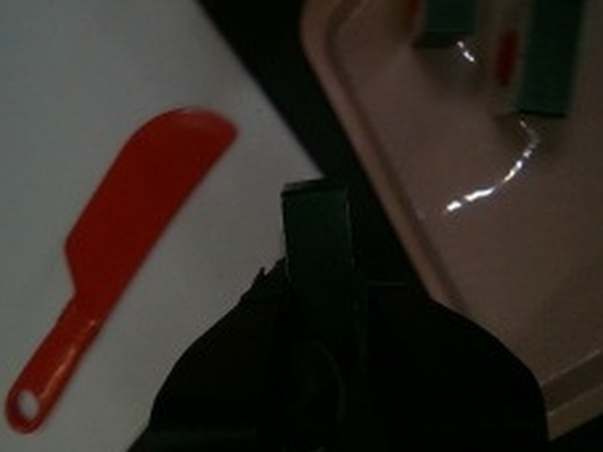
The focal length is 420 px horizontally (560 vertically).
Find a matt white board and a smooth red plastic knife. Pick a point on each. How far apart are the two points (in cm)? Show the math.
Matt white board: pixel (67, 77), depth ≈ 21.6 cm
Smooth red plastic knife: pixel (125, 244), depth ≈ 22.8 cm
Offset in the image plane ≈ 7.1 cm
Depth offset = 22.8 − 21.6 = 1.2 cm
Total distance = √(offset in the image plane² + depth offset²) = √(7.1² + 1.2²) = 7.2 cm
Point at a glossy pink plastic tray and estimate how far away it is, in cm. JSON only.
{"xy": [424, 144], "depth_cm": 20.6}
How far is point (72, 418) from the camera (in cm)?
25.1
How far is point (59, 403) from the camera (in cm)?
25.0
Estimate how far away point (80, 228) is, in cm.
22.9
